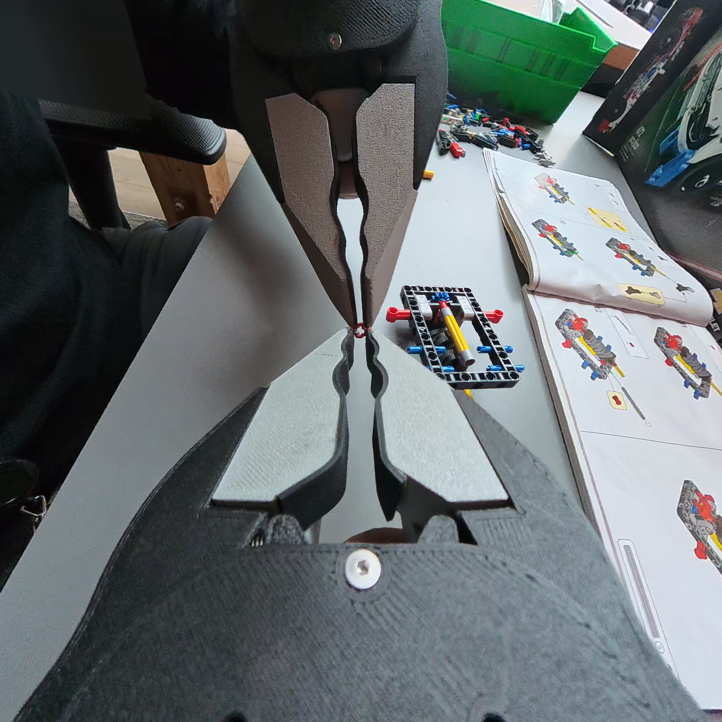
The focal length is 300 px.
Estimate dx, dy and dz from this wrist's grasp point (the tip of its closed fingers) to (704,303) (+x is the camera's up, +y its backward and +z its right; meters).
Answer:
(0.041, -0.139, 0.331)

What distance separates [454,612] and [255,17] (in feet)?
0.642

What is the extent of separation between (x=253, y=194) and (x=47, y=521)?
27.2cm

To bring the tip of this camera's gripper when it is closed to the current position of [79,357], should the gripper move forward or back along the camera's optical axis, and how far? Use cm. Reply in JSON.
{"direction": "forward", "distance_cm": 6.0}

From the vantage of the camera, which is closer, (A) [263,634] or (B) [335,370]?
(A) [263,634]

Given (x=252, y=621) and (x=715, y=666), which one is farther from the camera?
(x=715, y=666)

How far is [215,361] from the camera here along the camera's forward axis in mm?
192

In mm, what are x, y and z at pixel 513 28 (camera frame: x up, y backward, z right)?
(454, -413, 207)

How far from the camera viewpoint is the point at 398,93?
0.126 metres

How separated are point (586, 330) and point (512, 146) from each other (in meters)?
0.325

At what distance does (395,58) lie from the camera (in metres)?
0.124

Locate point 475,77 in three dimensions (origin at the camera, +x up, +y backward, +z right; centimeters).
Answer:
(43.7, -46.7, 17.6)

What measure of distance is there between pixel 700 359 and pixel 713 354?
0.022 m

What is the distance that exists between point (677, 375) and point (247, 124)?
35.7cm

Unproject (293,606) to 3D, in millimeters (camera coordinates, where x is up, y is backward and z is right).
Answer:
(-37, -45, -10)

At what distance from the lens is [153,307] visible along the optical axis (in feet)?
1.045

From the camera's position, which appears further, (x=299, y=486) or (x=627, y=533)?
(x=627, y=533)

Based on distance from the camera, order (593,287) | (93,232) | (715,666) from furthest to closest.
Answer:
(93,232)
(593,287)
(715,666)

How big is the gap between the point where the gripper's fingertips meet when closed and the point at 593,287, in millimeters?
251

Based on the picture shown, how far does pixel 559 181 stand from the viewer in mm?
405

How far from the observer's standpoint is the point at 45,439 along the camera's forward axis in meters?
0.195

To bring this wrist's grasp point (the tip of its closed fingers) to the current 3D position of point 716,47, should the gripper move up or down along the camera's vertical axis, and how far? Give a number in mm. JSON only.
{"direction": "up", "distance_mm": 364}

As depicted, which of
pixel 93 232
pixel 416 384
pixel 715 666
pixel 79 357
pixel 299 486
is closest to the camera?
pixel 299 486

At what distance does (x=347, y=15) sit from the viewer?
11.8 cm

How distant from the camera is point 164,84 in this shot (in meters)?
0.256

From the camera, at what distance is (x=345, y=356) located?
114 millimetres

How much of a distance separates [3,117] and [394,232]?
0.233m
